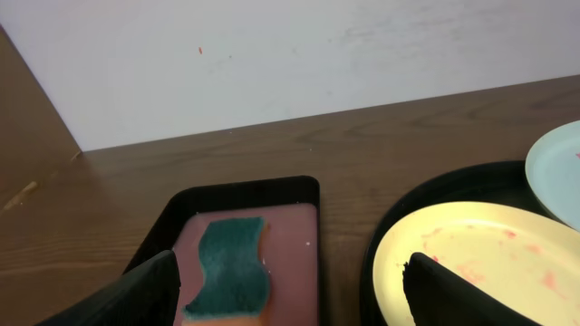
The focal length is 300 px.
Q1. Vertical offset of the green sponge w.r.t. gripper axis, tool frame. (in millimeters) A rough figure will do.
A1. down: 136

Q2. What is the depth gap between the gripper fingertips and the green sponge, along the approach direction only? (in millimeters) A rough figure will do.
A2. 99

Q3. Side offset from my fingertips to the green sponge? (in millimeters) A rough figure will do.
A3. left: 50

